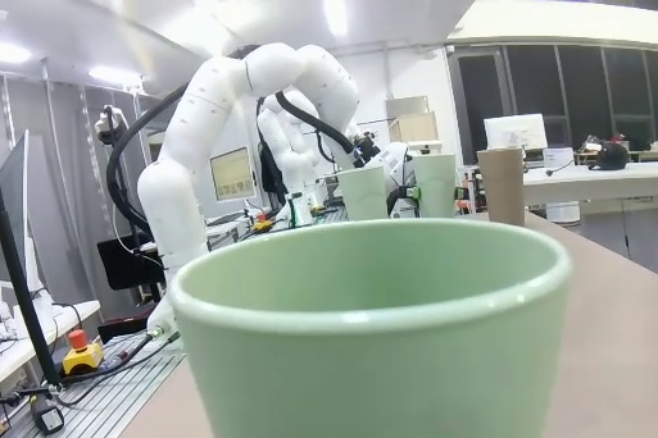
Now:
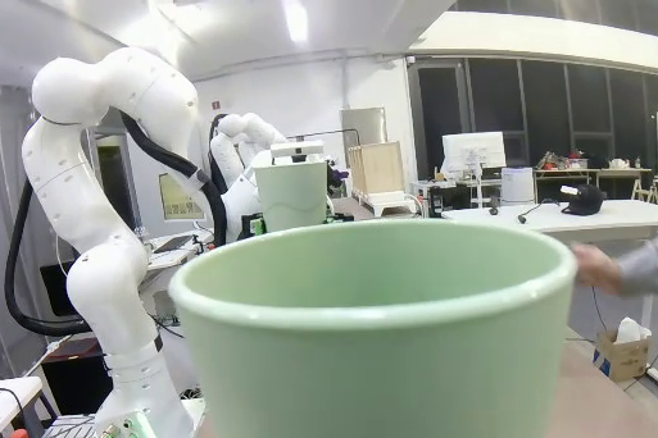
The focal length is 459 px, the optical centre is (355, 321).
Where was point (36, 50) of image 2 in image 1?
[86, 48]
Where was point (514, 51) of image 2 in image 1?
[550, 37]
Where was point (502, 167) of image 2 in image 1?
[543, 148]
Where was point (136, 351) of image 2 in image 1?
[190, 250]
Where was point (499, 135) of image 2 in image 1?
[539, 117]
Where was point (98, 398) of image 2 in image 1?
hidden
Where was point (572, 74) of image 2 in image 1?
[610, 58]
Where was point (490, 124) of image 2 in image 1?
[531, 110]
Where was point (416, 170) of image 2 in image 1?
[461, 155]
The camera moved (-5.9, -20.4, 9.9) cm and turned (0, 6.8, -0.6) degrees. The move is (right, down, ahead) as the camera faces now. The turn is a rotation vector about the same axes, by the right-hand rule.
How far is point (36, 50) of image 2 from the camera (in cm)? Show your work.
In image 1: (86, 48)
Lens distortion: too large to triangulate
Depth by eye ≈ 286.6 cm
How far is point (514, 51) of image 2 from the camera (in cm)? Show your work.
In image 1: (550, 37)
Lens distortion: too large to triangulate
Depth by eye ≈ 503.3 cm
